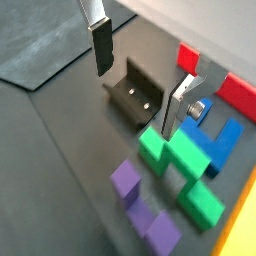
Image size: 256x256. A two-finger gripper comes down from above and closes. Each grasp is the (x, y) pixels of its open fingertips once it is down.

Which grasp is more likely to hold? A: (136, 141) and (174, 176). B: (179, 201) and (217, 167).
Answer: B

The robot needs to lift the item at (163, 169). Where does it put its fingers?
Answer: [[162, 177], [193, 140]]

